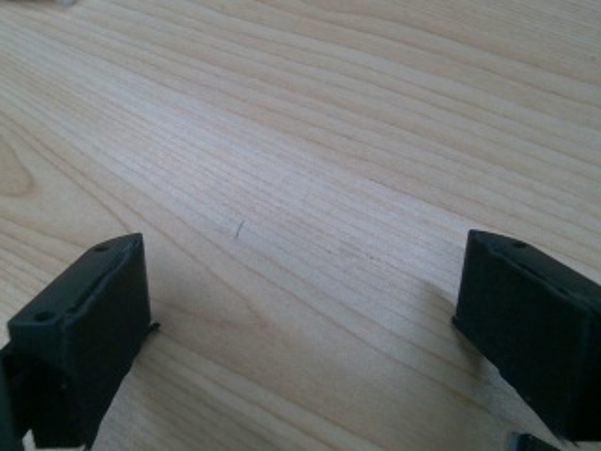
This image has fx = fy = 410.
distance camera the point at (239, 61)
The point at (239, 61) sits about 148 millimetres away.
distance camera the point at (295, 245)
The point at (295, 245) sits about 113 millimetres away.
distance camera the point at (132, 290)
The point at (132, 290) sits about 77 millimetres away.
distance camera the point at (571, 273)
The point at (571, 273) sits about 73 millimetres away.
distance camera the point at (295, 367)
The point at (295, 367) sits about 97 millimetres away.
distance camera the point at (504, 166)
The point at (504, 166) sits about 133 millimetres away.
